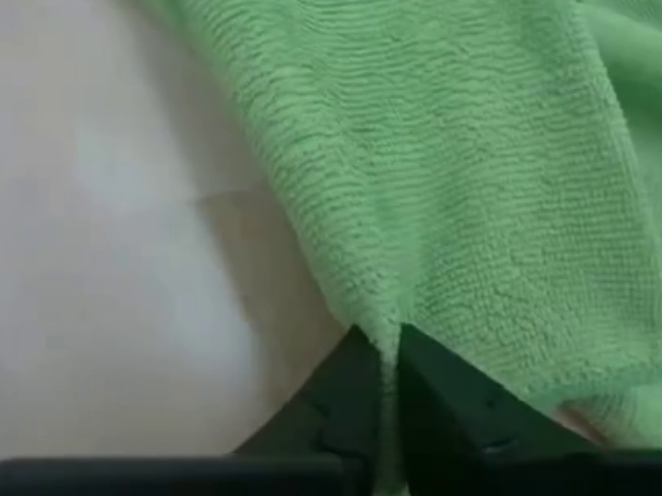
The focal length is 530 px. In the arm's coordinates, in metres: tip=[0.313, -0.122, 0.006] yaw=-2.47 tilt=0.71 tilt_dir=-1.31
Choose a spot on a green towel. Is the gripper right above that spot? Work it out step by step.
Green towel: at (551, 140)
Going straight down, the gripper lands at: (339, 352)
Gap right in the image ≈ 0.048 m
Gap up in the image ≈ 0.054 m
Image right, in the arm's axes = (cos(yaw), sin(yaw)) = (cos(-2.47), sin(-2.47)) = (-0.783, -0.622)
Image up, in the arm's axes = (-sin(yaw), cos(yaw)) = (0.622, -0.783)
Move = gap right × image right + gap up × image up = 0.048 × (-0.783, -0.622) + 0.054 × (0.622, -0.783) = (-0.004, -0.072) m
New position = tip + move = (0.313, -0.122) + (-0.004, -0.072) = (0.309, -0.194) m
Distance to move = √((-0.004)² + (-0.072)²) = 0.072 m
Lined up (within 0.02 m)? 0.072 ≥ 0.02, so no
